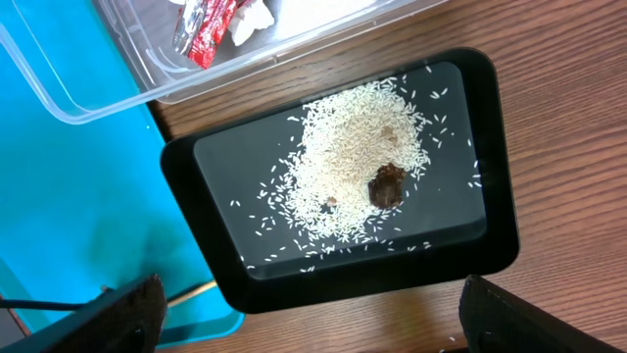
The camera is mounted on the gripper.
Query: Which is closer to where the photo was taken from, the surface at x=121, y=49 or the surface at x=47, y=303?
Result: I'd say the surface at x=121, y=49.
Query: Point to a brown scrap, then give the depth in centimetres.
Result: x=388, y=184, 28 cm
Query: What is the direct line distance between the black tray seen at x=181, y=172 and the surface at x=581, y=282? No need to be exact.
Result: I'd say 40 cm.
